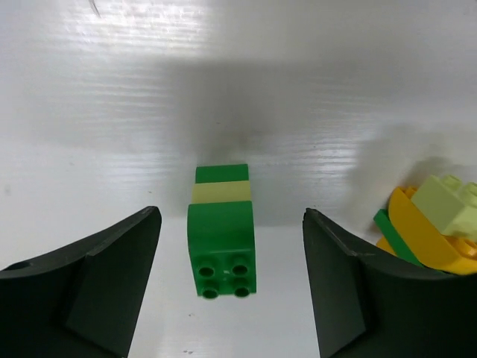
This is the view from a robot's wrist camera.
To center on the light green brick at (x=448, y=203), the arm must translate right.
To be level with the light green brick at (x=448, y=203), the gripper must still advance 0.006 metres.
